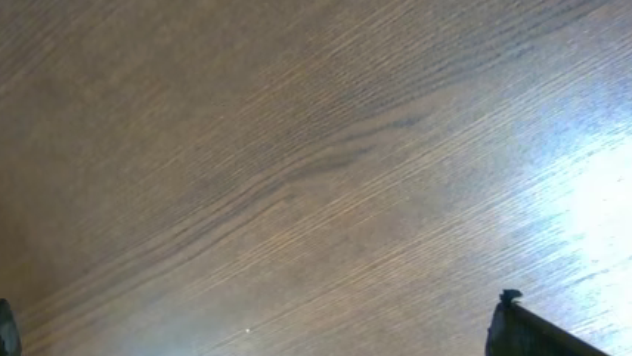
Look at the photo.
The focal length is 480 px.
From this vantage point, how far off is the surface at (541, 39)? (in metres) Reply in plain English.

The depth of the surface at (541, 39) is 0.299 metres.

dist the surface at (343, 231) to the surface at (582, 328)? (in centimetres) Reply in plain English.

As the crow flies, the surface at (343, 231) to the surface at (582, 328) is 17.6 centimetres.

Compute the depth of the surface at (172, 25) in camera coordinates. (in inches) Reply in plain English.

The range from the camera to the surface at (172, 25) is 11.8 inches.

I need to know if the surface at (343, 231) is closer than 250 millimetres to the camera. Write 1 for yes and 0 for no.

0

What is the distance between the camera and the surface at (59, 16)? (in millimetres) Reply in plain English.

Along the camera's viewing axis, the surface at (59, 16) is 299 millimetres out.

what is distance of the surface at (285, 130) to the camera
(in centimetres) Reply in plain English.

The distance from the camera to the surface at (285, 130) is 32.0 centimetres.

